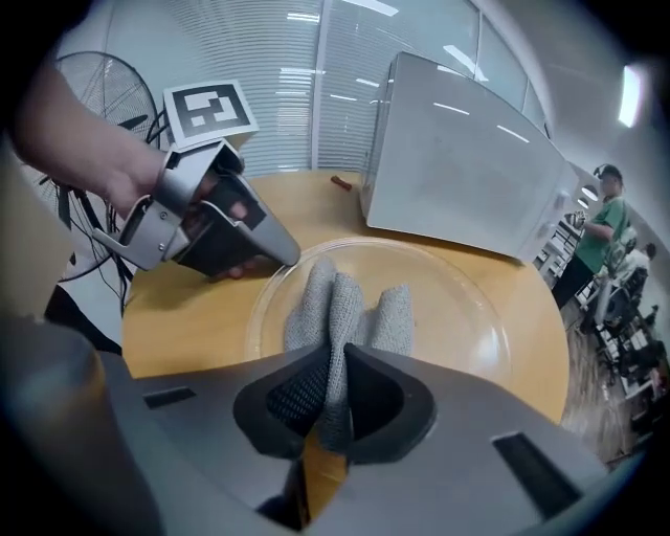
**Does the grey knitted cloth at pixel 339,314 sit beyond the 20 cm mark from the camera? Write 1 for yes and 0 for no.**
0

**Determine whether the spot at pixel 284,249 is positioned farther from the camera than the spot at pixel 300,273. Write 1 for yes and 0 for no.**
0

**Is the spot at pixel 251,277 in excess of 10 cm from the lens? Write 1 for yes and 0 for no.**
1

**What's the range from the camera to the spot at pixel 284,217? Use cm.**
Roughly 29.0 cm from the viewpoint.

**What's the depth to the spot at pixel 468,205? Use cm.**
Looks like 19.5 cm.

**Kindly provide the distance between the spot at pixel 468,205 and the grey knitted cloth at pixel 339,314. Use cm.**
It's about 25.7 cm.

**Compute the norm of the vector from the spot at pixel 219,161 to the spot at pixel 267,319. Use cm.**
That's roughly 13.7 cm.

